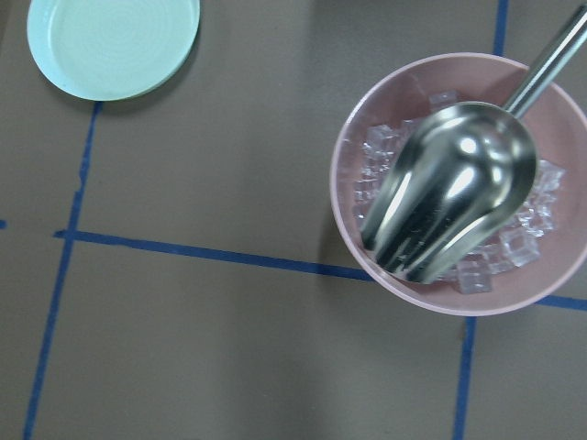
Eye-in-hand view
Query: What is the true 3D distance from pixel (517, 400) to pixel (311, 76), in metres? Reply in plain English.
Result: As the crow flies, pixel (517, 400) to pixel (311, 76) is 0.366 m.
Query: Q: distance between pixel (235, 45) and pixel (74, 169), in metres? Reply in plain English.
Result: The distance of pixel (235, 45) from pixel (74, 169) is about 0.213 m.
Query: Please compute the straight-line distance between pixel (19, 31) and pixel (268, 209). I need it in metres. Reply in plain English.
Result: Straight-line distance, pixel (19, 31) to pixel (268, 209): 0.349 m.
Query: Quick one: depth of pixel (309, 235), in metres? Reply in plain English.
Result: Pixel (309, 235) lies at roughly 0.416 m from the camera.
